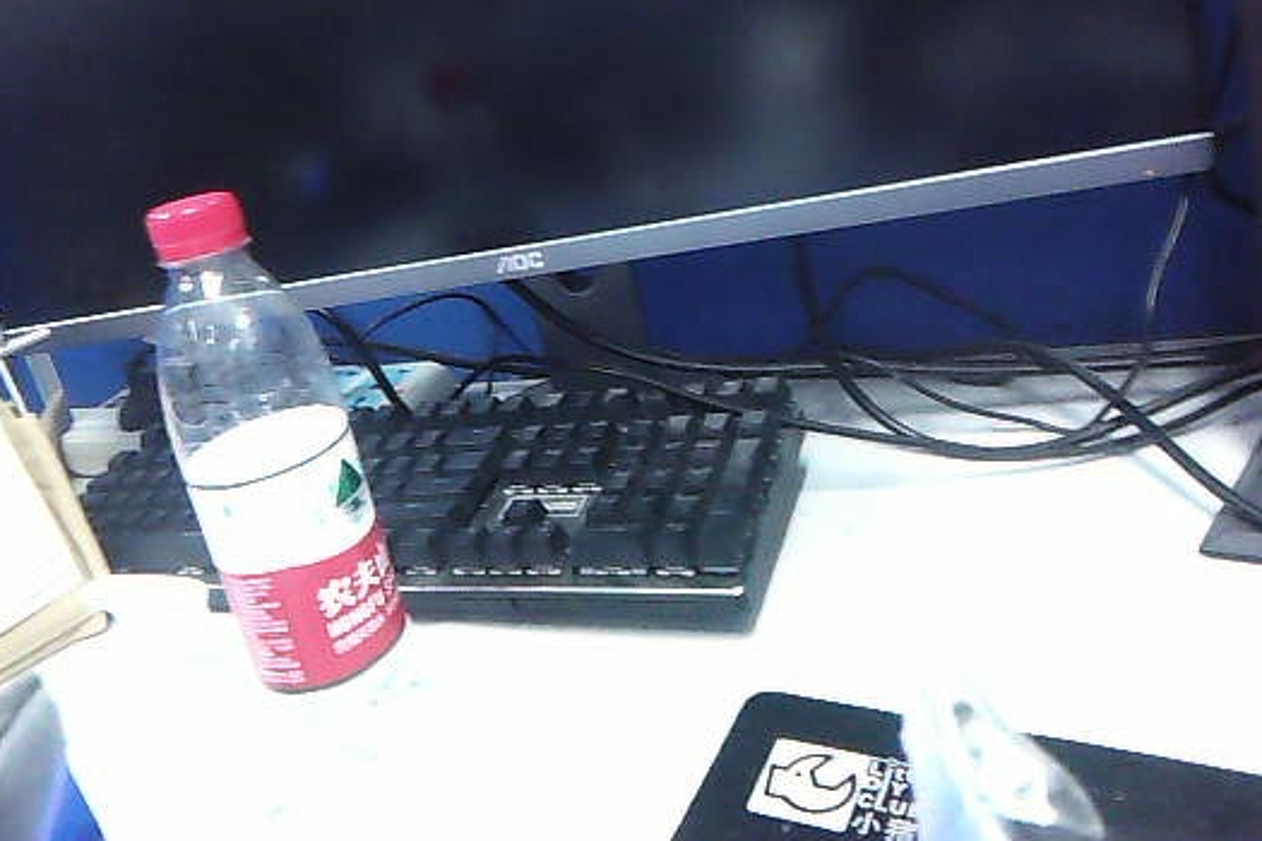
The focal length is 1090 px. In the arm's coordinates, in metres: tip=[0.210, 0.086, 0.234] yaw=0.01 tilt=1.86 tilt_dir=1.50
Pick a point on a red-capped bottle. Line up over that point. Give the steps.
Red-capped bottle: pixel (258, 421)
Where the gripper would land: below the picture
Gap right in the picture ≈ -0.132 m
Gap up in the picture ≈ 0.284 m
Picture right, in the arm's axes = (cos(yaw), sin(yaw)) = (cos(0.01), sin(0.01)) = (1.000, 0.010)
Picture up, in the arm's axes = (-sin(yaw), cos(yaw)) = (-0.010, 1.000)
Move = gap right × picture right + gap up × picture up = -0.132 × (1.000, 0.010) + 0.284 × (-0.010, 1.000) = (-0.135, 0.283) m
Goal = tip + move = (0.210, 0.086) + (-0.135, 0.283) = (0.075, 0.369) m
Distance to move = √((-0.135)² + 0.283²) = 0.314 m
Lined up before moving (within 0.02 m)? 0.314 ≥ 0.02, so no
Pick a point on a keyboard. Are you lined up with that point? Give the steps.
Keyboard: pixel (546, 505)
Where the gripper would land: below the picture
Gap right in the picture ≈ -0.055 m
Gap up in the picture ≈ 0.385 m
Picture right, in the arm's axes = (cos(yaw), sin(yaw)) = (cos(0.01), sin(0.01)) = (1.000, 0.010)
Picture up, in the arm's axes = (-sin(yaw), cos(yaw)) = (-0.010, 1.000)
Move = gap right × picture right + gap up × picture up = -0.055 × (1.000, 0.010) + 0.385 × (-0.010, 1.000) = (-0.059, 0.384) m
Goal = tip + move = (0.210, 0.086) + (-0.059, 0.384) = (0.151, 0.470) m
Distance to move = √((-0.059)² + 0.384²) = 0.389 m
Lined up (within 0.02 m)? 0.389 ≥ 0.02, so no
